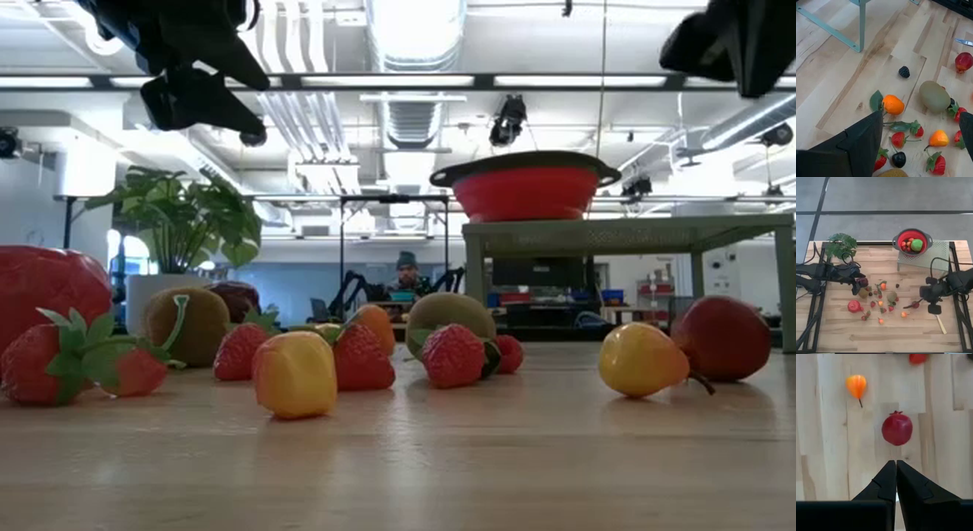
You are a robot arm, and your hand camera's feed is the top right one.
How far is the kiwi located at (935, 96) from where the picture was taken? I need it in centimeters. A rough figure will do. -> Around 31 cm.
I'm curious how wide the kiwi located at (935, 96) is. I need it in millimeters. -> 71 mm wide.
